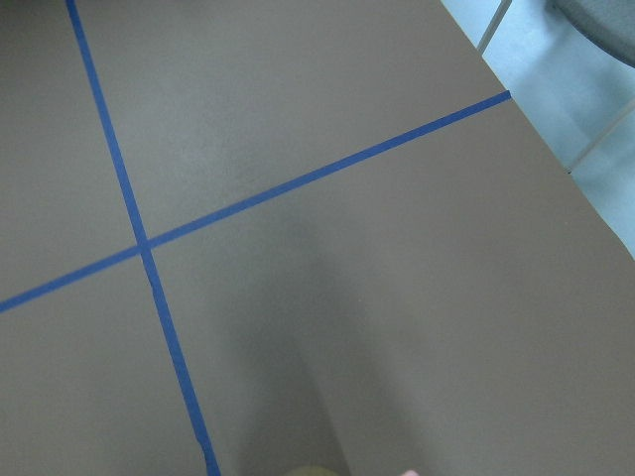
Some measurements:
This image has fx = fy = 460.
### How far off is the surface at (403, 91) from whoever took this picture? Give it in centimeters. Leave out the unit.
48.5

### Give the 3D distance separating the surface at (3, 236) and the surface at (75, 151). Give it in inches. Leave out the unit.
4.3

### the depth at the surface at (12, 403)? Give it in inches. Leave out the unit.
15.4

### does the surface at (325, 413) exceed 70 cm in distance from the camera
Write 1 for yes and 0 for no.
0

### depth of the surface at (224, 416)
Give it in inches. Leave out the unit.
14.8

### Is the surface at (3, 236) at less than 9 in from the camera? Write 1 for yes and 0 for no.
0

